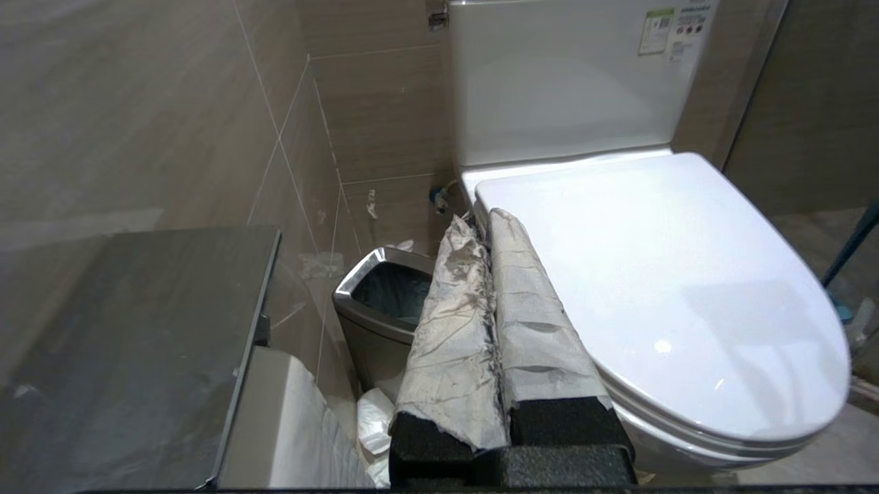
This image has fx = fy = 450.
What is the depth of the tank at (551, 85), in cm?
74.6
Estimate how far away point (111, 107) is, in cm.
29.4
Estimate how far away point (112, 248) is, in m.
0.276
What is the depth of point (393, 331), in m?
0.738
